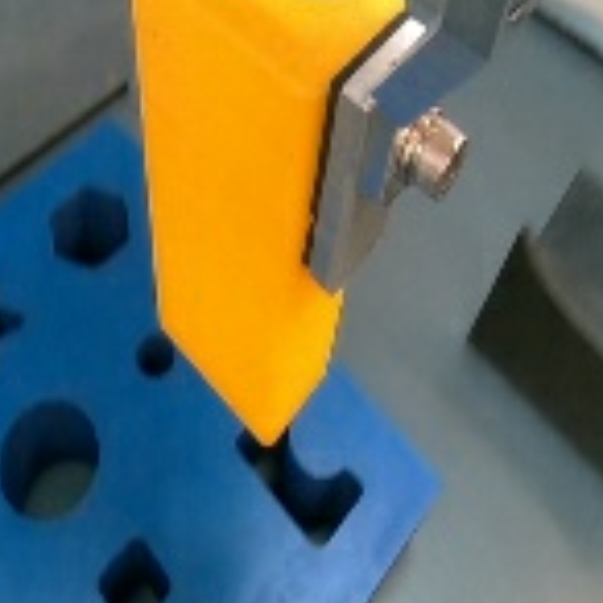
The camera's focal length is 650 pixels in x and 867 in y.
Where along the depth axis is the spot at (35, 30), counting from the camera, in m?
About 0.387 m
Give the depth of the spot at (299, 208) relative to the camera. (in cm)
About 12.8 cm
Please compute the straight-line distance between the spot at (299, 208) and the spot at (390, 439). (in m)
About 0.180 m
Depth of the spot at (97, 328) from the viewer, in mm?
About 295 mm
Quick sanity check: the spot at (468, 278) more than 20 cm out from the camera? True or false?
True
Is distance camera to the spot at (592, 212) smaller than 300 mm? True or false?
False
